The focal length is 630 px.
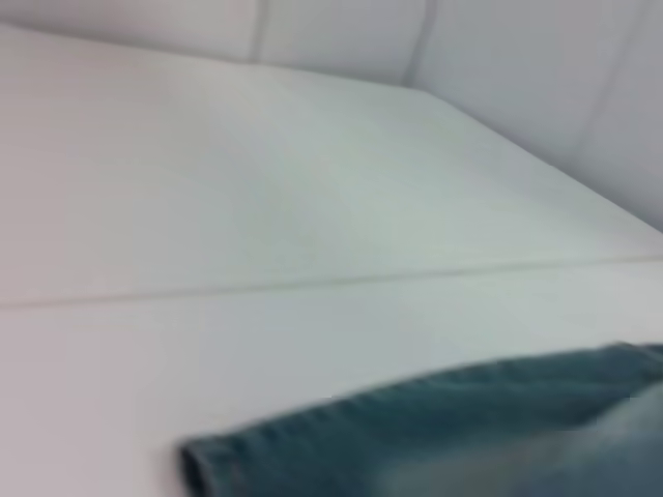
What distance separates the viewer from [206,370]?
0.363 m

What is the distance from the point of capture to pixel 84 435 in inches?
11.78

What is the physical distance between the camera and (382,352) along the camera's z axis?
0.434 m

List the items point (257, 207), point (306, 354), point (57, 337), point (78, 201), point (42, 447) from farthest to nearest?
point (257, 207)
point (78, 201)
point (306, 354)
point (57, 337)
point (42, 447)

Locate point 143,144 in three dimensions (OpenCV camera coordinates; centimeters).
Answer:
(-17.2, -10.2, 60.3)

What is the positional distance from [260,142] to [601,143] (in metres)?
0.569

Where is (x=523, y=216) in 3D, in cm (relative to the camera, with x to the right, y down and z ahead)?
(24.0, -4.2, 76.6)

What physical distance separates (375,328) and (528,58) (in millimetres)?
769

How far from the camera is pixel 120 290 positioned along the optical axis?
40.2 centimetres

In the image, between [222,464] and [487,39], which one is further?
[487,39]

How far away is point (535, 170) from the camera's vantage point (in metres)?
0.970

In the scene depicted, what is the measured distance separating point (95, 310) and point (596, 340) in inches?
16.16

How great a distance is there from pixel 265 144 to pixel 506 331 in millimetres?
340

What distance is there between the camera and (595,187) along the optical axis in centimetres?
99.4

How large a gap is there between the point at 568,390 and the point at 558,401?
0.015 metres

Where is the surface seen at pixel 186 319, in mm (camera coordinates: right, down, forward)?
(-87, 43, 397)

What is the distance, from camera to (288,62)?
1.032 meters

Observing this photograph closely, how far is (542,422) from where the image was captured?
0.393 meters

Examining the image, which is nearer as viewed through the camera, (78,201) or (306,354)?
(306,354)

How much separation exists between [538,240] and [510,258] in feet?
0.290

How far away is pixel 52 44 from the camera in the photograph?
77.4cm

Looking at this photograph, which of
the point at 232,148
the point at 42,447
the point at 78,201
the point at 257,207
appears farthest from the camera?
the point at 232,148

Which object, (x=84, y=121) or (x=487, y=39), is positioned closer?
(x=84, y=121)
